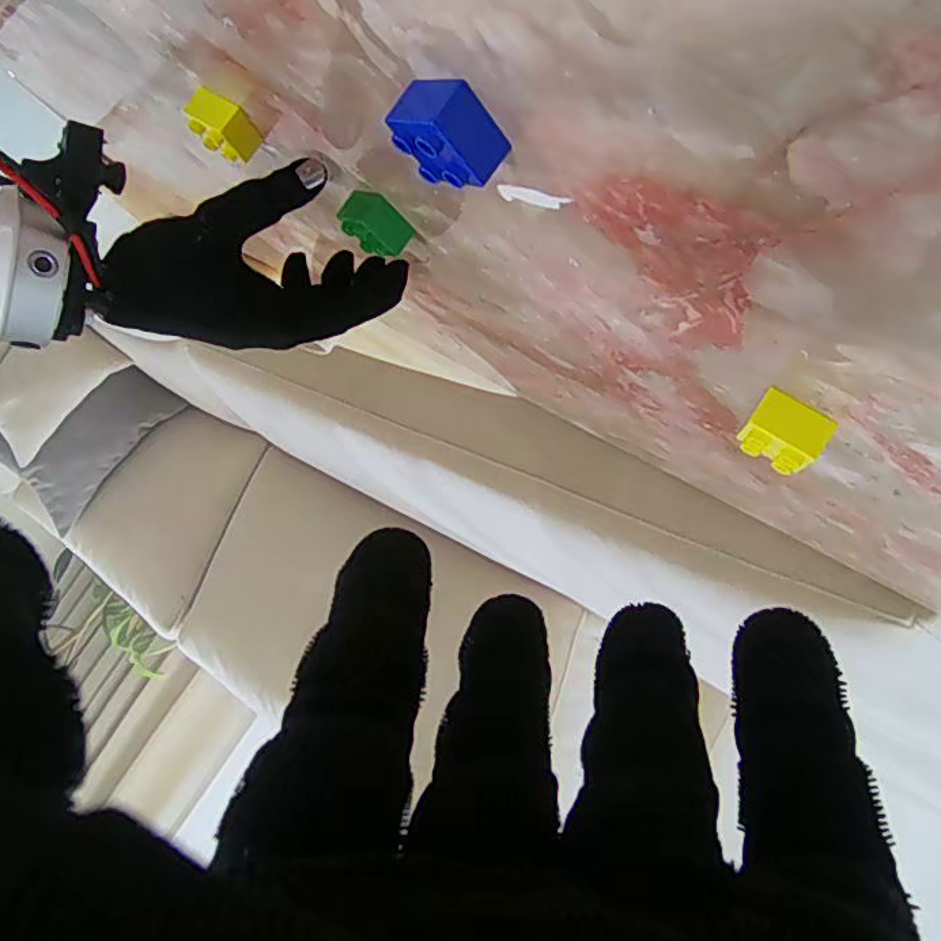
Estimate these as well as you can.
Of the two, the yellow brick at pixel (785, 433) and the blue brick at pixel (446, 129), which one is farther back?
I'd go with the yellow brick.

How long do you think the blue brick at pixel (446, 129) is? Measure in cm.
around 4.2 cm

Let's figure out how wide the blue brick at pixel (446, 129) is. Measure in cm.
I'd put it at 3.0 cm.

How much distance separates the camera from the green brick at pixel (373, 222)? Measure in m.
The camera is 0.400 m from the green brick at pixel (373, 222).

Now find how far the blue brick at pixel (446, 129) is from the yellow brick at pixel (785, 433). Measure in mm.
Roughly 191 mm.

